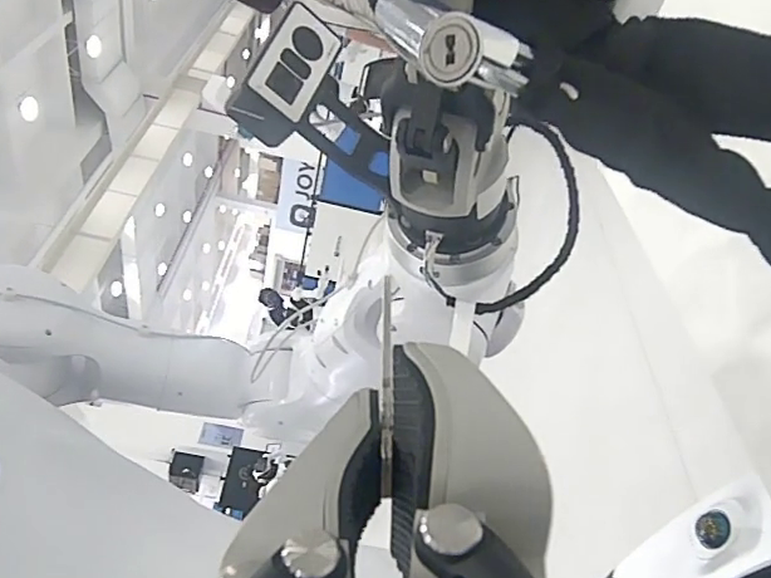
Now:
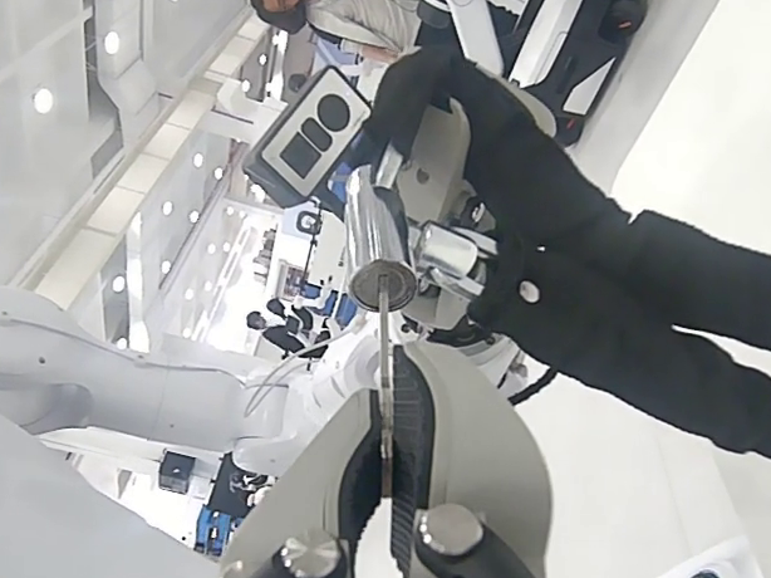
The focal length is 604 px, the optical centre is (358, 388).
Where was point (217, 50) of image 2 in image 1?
[200, 47]
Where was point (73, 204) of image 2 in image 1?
[66, 211]
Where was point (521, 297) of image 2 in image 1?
moved
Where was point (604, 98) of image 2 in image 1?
hidden
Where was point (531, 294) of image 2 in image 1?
moved
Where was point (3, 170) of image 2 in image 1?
out of view
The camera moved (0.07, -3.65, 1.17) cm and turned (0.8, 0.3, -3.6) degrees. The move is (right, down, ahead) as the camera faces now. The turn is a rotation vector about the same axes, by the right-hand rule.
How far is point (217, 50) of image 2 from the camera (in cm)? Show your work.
Same point in image 1: (200, 47)
Lens distortion: too large to triangulate
Depth ≈ 591.5 cm
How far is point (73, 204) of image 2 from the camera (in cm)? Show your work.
Same point in image 1: (66, 211)
Lens distortion: too large to triangulate
Depth ≈ 492.5 cm
